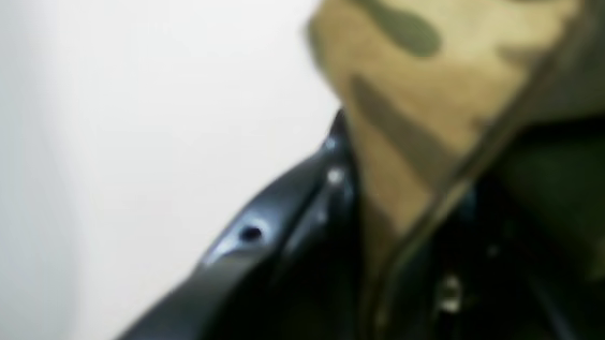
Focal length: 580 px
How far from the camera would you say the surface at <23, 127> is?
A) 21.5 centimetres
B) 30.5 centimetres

B)

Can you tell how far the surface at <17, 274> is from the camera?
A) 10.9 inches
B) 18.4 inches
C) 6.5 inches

A)

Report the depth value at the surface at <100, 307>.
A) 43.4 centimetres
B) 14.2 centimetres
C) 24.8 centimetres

C)

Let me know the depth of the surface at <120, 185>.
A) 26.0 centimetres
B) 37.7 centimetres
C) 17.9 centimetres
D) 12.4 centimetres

A)

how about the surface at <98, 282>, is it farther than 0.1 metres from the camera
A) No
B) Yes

B)

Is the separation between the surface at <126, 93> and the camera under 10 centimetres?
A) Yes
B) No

B)

